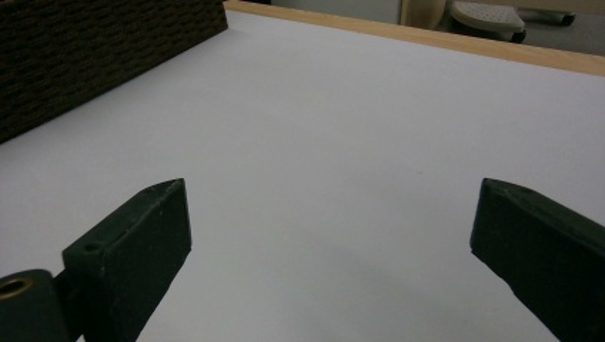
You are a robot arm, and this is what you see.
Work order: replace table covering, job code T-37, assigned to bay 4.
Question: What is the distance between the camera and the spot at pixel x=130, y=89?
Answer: 407 millimetres

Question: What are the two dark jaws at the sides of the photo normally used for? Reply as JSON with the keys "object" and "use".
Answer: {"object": "gripper jaws", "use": "grasping and holding objects"}

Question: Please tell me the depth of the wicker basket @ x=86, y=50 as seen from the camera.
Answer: 373 millimetres

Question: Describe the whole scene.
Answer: Two dark gripper jaws are held open over a plain white surface with a wood-coloured edge along the far side. A dark woven item sits at the upper left, and part of what looks like a wheeled chair base shows in the background at the upper right.

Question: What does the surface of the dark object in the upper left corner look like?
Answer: It has a woven, wicker-like texture.

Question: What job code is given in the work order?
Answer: T-37

